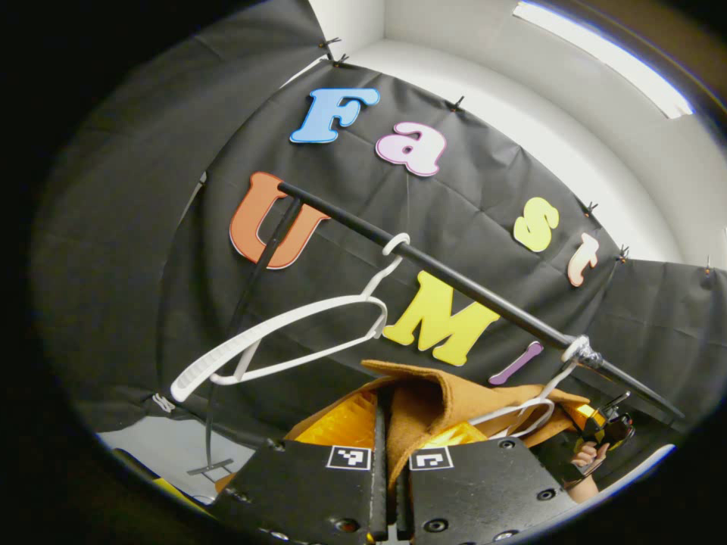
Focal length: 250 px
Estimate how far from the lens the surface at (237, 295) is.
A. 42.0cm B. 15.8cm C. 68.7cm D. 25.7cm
C.
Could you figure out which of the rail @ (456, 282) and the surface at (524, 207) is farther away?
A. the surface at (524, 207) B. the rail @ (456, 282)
A.
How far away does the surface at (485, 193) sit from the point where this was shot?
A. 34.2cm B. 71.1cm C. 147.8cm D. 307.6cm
B.
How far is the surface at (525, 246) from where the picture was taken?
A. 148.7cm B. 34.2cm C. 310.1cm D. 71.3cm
D.
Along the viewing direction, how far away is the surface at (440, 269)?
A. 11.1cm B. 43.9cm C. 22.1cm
C.
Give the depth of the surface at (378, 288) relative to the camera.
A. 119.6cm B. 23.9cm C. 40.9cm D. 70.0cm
D.
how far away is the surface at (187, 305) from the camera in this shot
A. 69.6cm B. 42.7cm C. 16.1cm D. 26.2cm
A.
